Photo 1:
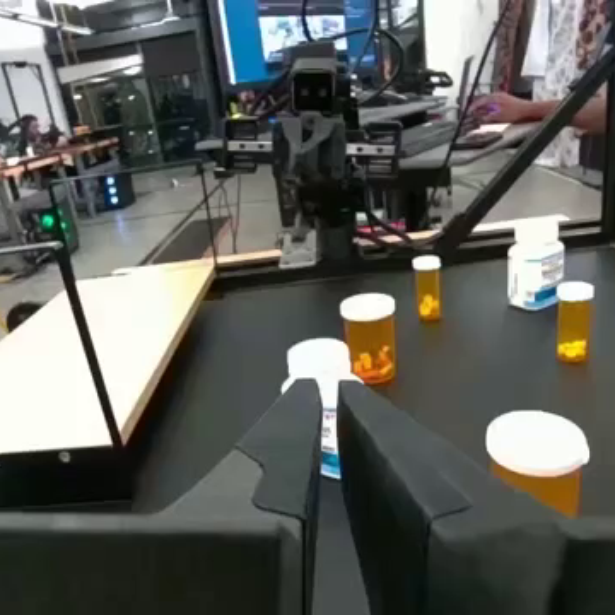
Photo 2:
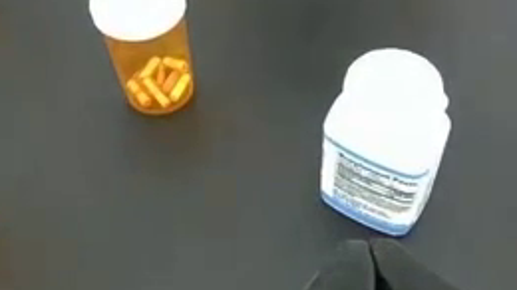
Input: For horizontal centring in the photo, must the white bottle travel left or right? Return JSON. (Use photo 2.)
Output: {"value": "left"}
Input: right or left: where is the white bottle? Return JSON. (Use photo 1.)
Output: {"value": "right"}
